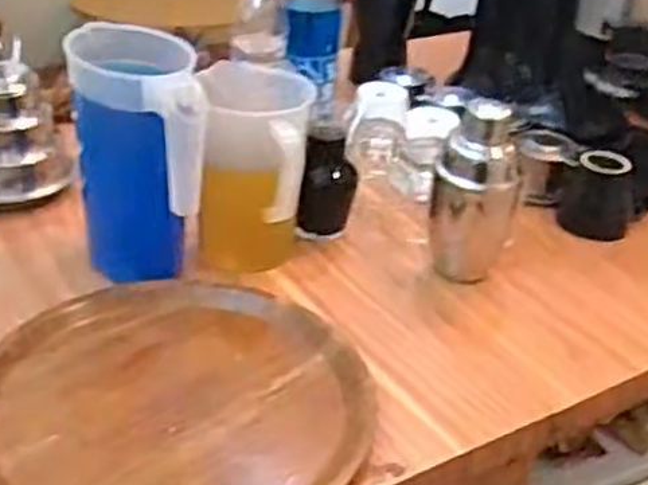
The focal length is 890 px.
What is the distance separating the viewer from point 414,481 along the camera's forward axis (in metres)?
0.644

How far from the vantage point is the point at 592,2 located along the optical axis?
3.438 ft

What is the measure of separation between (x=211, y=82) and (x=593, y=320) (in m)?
0.417

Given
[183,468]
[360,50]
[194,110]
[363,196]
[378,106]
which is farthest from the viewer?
[360,50]

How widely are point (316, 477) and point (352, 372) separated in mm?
116

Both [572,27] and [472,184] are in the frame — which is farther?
[572,27]

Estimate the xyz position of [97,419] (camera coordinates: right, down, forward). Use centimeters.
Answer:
(-16.3, 12.8, 65.3)

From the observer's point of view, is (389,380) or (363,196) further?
(363,196)

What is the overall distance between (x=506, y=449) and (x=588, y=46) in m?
0.623

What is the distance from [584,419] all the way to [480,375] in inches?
3.61

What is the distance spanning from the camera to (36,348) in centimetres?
70.4

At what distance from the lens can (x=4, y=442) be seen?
62.0 centimetres

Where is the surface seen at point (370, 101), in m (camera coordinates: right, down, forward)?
(0.057, -0.174, 1.092)

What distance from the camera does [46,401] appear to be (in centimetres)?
66.0

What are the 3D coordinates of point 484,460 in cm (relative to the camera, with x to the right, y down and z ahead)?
(12.3, 16.6, 69.2)

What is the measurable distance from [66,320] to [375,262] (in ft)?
0.981

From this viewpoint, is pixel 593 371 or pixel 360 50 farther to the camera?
pixel 360 50

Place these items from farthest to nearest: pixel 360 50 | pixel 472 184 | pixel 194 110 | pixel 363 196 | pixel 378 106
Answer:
pixel 360 50
pixel 378 106
pixel 363 196
pixel 472 184
pixel 194 110

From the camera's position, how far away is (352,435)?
0.644 metres

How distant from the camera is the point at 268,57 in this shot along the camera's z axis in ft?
3.199

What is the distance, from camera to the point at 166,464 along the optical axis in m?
0.625

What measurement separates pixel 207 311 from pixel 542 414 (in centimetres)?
28.6

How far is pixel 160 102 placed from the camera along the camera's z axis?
0.689 metres
